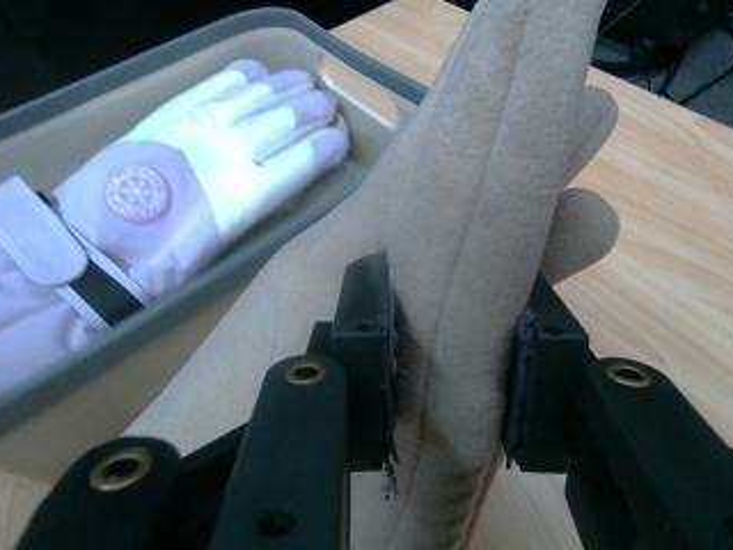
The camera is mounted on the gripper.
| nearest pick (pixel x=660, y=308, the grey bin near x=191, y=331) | grey bin near x=191, y=331 |
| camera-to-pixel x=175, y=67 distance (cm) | 32 |
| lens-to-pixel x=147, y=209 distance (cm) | 25 |
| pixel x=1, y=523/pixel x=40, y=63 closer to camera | pixel x=1, y=523 |
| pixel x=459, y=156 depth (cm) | 8 |
